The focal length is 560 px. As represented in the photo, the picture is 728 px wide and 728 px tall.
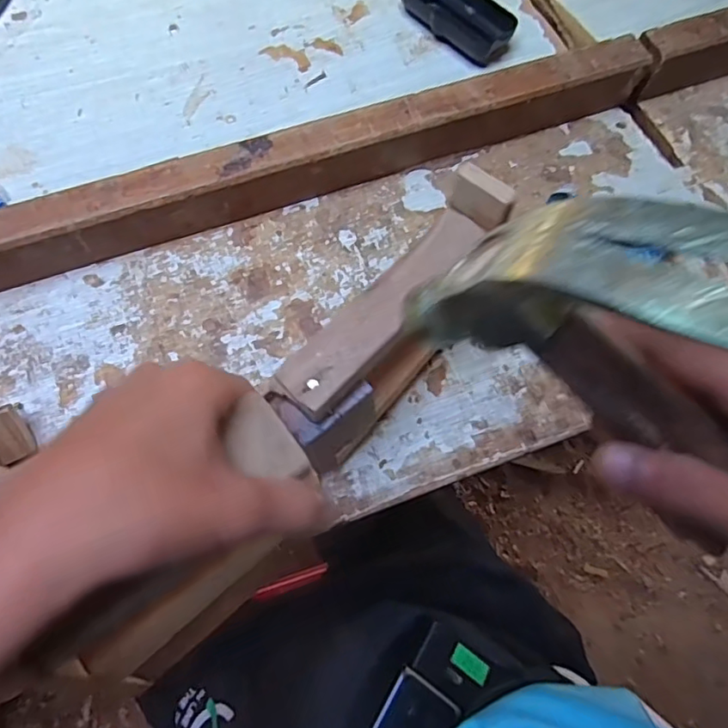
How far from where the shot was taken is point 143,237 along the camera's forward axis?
38.4 centimetres

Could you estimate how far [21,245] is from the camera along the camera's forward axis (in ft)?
1.15

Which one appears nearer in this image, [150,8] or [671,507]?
[671,507]

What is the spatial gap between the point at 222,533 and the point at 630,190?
42.3 centimetres

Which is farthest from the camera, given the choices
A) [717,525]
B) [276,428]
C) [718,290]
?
[276,428]

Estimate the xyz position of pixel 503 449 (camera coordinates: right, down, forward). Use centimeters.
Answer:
(8.7, 5.3, 37.1)

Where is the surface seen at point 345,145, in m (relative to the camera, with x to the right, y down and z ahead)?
(-0.014, -0.158, 0.394)

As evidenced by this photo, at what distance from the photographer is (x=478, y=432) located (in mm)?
374

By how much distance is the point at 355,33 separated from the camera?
1.649ft

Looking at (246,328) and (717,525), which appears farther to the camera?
(246,328)

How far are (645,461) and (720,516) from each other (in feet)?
0.07

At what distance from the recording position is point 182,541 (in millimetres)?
170

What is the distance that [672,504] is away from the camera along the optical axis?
18.0 centimetres

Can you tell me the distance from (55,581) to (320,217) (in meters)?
0.33

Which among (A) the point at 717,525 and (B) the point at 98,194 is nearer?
(A) the point at 717,525

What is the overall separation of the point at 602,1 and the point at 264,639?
2.240 ft

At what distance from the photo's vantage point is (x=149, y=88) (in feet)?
1.50

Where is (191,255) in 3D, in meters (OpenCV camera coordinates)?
(-0.130, -0.081, 0.402)

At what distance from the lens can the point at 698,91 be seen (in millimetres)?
502

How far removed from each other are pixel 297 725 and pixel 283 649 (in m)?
0.07

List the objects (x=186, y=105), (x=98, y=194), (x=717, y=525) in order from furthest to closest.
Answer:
(x=186, y=105) > (x=98, y=194) > (x=717, y=525)

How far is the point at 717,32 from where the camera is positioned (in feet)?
1.52

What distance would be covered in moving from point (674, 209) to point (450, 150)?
1.098ft
